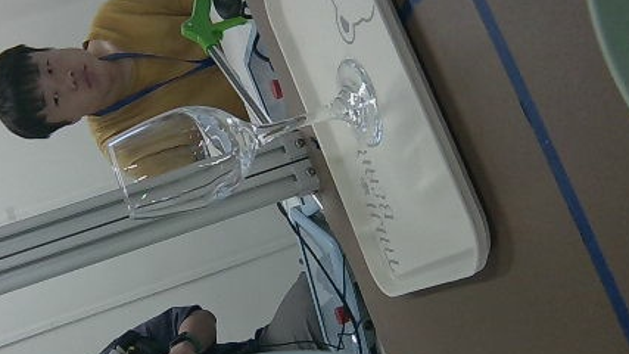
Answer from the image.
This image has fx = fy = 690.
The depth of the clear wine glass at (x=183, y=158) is 49.5 centimeters.
